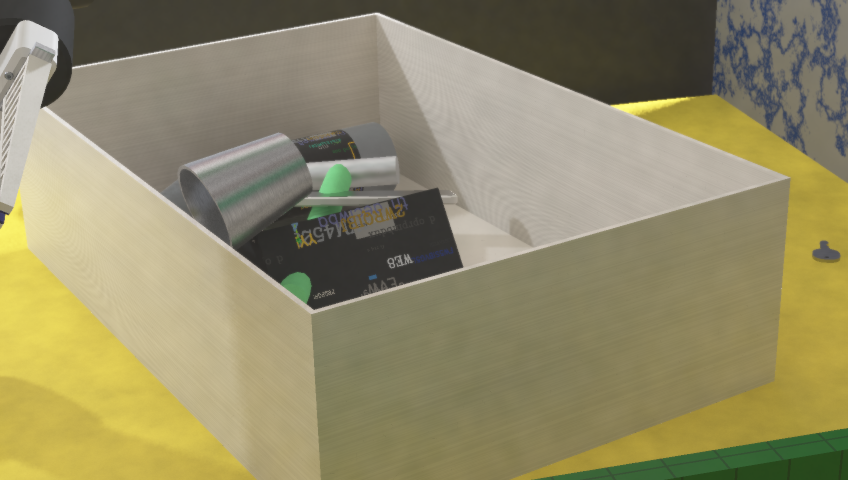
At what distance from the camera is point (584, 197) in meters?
1.314

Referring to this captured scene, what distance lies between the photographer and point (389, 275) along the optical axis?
3.937ft

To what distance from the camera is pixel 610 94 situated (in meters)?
1.845

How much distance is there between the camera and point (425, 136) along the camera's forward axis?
5.017 feet

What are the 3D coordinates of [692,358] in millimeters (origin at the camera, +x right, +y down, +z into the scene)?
(199, 88, 1101)

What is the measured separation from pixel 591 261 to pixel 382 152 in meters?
0.511

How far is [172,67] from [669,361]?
0.618 meters

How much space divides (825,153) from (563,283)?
67.9cm

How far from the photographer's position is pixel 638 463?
0.793m

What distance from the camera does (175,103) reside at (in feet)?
4.816

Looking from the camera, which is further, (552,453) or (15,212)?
(15,212)

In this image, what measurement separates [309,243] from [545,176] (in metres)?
0.280

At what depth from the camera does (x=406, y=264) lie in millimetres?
1209

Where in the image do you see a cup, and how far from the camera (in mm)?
(245, 187), 1113 mm

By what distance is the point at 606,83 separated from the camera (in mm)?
1838

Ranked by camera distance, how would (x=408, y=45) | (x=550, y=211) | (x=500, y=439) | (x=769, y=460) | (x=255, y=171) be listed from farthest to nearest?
(x=408, y=45) → (x=550, y=211) → (x=255, y=171) → (x=500, y=439) → (x=769, y=460)

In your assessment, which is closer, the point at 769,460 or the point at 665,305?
the point at 769,460

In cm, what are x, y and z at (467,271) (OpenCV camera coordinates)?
(2.8, 2.0, 95.7)
